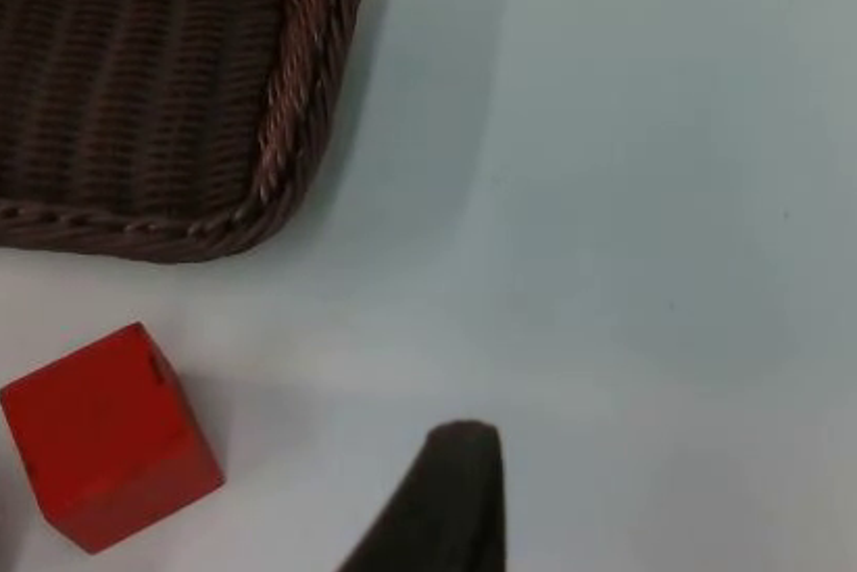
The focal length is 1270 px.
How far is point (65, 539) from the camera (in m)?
0.439
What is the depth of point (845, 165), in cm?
51.4
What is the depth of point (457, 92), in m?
0.533
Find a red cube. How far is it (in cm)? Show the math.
Pixel: (109, 439)
Edges: (65, 356), (149, 525)
Size in the image = √((149 − 65)² + (525 − 356)²) = 189 px
Real size ≈ 6.5 cm
Distance from the camera = focal length × real size ÷ size in the image = 1270 × 6.5 ÷ 189 = 43.7 cm
